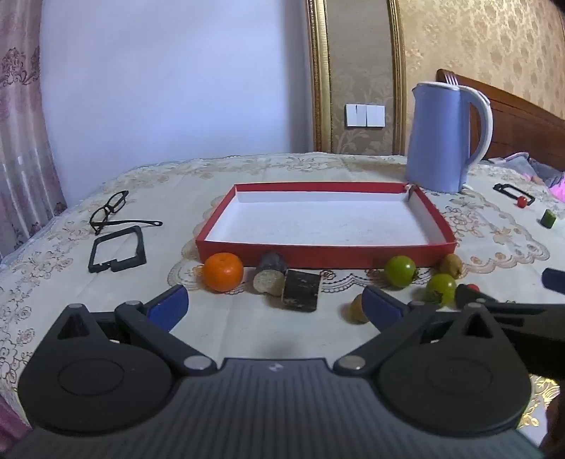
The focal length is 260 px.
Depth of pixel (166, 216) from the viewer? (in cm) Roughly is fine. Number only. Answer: 44
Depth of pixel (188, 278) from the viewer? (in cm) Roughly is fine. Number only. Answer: 29
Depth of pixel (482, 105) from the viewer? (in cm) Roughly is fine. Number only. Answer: 35
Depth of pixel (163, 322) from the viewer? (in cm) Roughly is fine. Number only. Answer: 10
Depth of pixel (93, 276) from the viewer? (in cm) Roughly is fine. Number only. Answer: 29
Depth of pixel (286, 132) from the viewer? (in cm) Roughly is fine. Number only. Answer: 102
